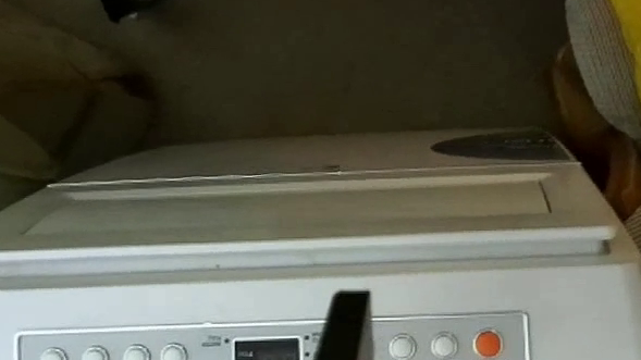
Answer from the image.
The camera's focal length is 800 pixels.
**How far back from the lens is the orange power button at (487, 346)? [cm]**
46.6 cm

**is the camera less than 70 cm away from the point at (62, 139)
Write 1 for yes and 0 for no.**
0

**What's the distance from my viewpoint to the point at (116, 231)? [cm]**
56.3 cm

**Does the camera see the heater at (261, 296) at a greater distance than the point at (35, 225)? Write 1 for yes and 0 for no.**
0

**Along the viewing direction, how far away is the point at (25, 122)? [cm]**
104.3 cm

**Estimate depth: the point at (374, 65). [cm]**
130.6 cm

